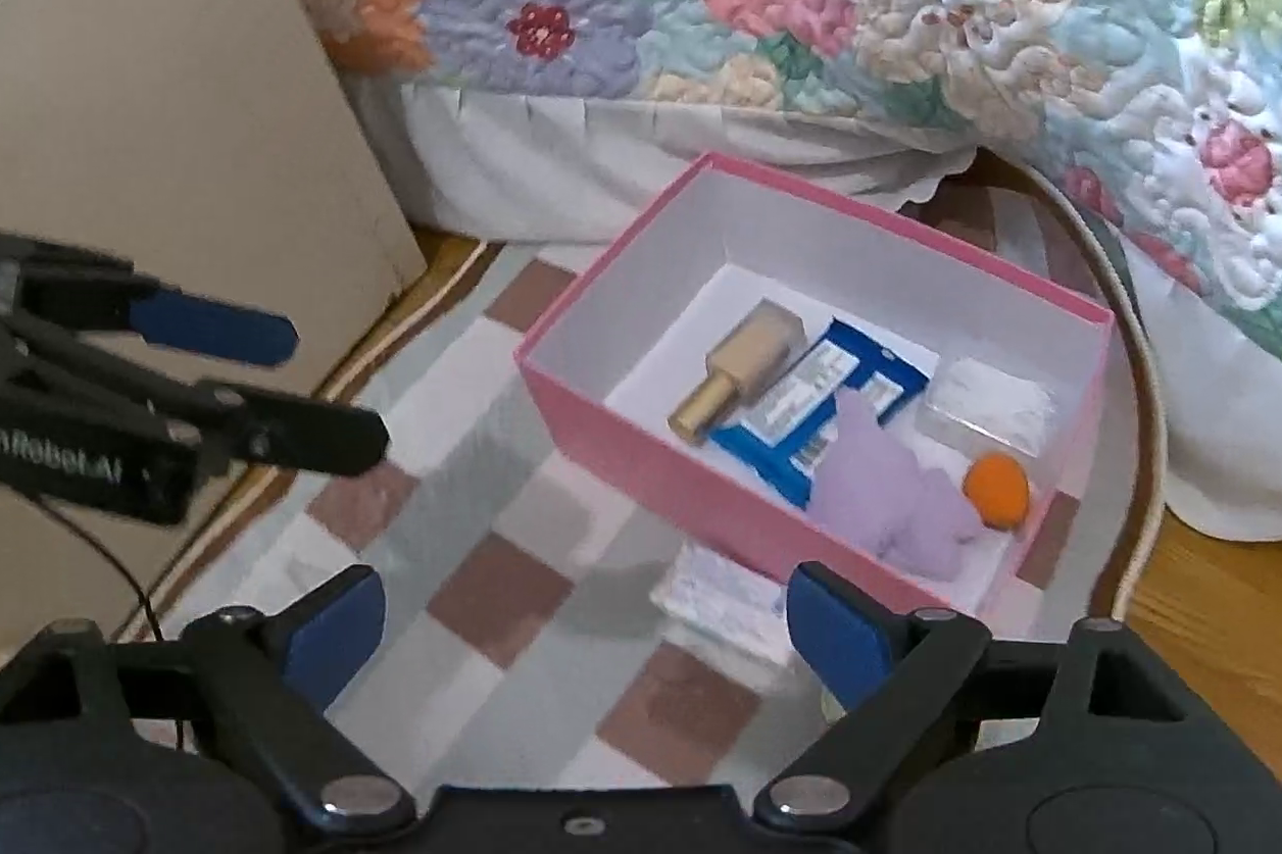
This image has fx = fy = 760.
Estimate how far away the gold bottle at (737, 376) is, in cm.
47.8
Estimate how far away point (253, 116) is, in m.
0.438
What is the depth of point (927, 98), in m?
0.386
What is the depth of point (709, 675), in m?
0.398
